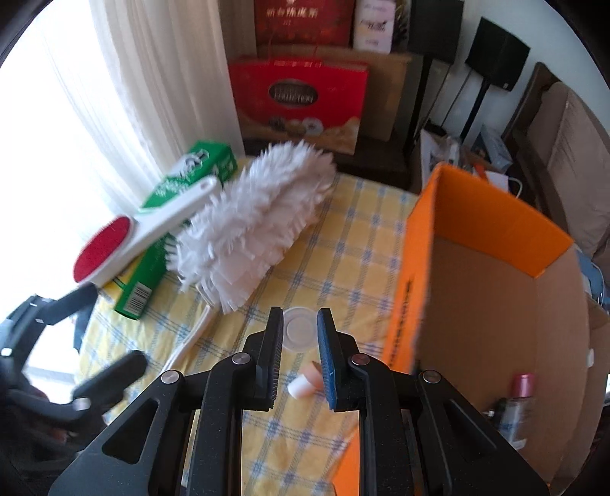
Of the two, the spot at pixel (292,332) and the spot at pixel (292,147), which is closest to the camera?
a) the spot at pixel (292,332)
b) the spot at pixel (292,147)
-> a)
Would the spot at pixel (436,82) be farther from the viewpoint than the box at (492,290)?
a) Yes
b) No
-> a)
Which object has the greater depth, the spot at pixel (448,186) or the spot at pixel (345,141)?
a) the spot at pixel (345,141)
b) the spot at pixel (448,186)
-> a)
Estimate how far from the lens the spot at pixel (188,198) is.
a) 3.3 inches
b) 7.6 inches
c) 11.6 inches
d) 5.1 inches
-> b)
